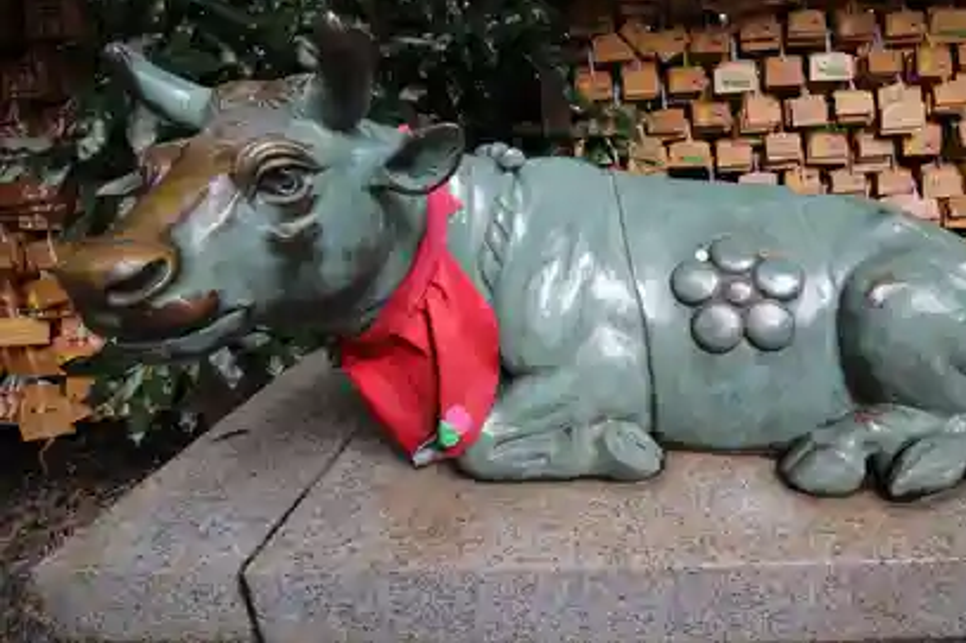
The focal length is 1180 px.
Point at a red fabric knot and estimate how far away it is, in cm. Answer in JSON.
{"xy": [430, 349], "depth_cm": 154.4}
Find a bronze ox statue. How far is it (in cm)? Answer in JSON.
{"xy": [573, 293], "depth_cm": 156.3}
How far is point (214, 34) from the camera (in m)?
2.315
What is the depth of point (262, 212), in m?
1.364
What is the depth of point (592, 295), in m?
1.569
